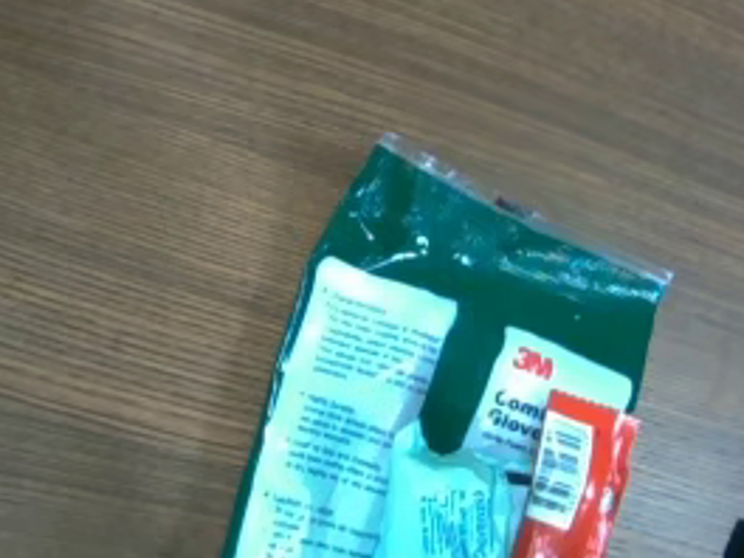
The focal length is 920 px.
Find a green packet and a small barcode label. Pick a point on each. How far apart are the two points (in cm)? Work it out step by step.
Green packet: at (463, 314), depth ≈ 31.3 cm
Small barcode label: at (565, 457), depth ≈ 27.9 cm
Offset in the image plane ≈ 4.7 cm
Depth offset = 31.3 − 27.9 = 3.4 cm
Straight-line distance = √(offset in the image plane² + depth offset²) = √(4.7² + 3.4²) = 5.8 cm
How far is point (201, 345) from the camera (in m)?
0.301
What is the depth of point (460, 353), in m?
0.310
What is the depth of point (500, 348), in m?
0.313
